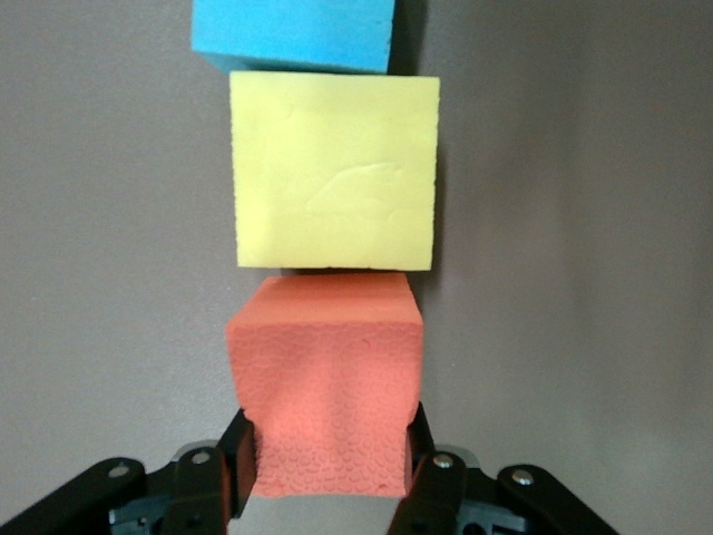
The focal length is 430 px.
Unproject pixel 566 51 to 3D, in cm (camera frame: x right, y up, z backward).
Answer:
(9.0, 9.6, -18.6)

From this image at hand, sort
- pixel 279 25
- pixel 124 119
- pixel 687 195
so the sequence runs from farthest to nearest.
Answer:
pixel 687 195 > pixel 124 119 > pixel 279 25

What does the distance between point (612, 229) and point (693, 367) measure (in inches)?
3.66

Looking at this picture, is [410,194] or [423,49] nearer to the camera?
[410,194]

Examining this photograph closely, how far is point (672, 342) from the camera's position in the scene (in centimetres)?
22.3

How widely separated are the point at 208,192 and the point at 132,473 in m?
0.119

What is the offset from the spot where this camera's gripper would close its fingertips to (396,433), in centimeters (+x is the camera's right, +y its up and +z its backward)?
(2.2, 1.2, 3.0)

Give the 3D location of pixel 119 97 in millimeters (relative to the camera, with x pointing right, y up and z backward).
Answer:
(-100, 73, -178)

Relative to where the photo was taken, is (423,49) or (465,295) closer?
(423,49)

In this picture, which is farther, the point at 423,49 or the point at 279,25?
the point at 423,49

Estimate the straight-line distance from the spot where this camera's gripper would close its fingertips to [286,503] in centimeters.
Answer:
9.4

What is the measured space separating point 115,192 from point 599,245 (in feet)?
0.737

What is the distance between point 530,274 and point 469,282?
0.030 m

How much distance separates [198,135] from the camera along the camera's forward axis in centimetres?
18.3

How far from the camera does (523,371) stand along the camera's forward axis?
221 millimetres

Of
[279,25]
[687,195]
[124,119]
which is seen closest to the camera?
[279,25]

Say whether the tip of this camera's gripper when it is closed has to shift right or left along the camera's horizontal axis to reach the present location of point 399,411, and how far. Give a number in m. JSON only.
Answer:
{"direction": "right", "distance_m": 0.022}

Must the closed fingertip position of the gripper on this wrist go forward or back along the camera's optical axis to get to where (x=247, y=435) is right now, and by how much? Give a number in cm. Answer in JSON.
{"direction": "back", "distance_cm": 3.0}

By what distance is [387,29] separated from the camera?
12.7 cm

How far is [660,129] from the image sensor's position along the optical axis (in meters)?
0.196

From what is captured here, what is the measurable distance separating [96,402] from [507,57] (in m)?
0.249

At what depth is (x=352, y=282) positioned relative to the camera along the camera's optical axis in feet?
0.569

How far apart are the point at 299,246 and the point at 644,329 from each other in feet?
0.619

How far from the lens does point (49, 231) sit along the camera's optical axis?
0.188 metres

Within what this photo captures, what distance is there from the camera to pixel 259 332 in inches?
5.01

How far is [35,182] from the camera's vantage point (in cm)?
18.3

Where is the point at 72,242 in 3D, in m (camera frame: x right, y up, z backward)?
(-0.127, 0.013, -0.190)
